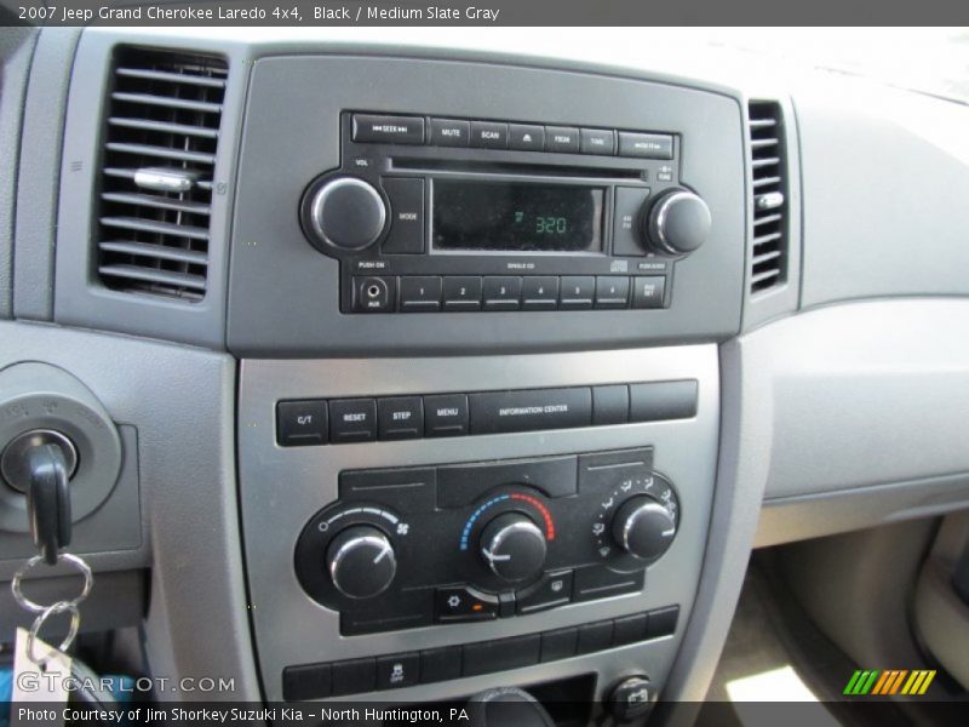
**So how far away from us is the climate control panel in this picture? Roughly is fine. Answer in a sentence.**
Measured from the camera, the climate control panel is 540 mm away.

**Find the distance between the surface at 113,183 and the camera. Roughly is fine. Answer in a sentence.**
The surface at 113,183 sits 494 mm from the camera.

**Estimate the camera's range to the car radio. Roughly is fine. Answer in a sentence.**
The car radio appears at a camera distance of 513 mm.

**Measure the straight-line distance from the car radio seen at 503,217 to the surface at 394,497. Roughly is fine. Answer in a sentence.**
The distance from the car radio seen at 503,217 to the surface at 394,497 is 143 mm.

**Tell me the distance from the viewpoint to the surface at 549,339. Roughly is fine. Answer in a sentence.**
The surface at 549,339 has a depth from the camera of 531 mm.

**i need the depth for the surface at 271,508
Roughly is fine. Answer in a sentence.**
The surface at 271,508 sits 518 mm from the camera.

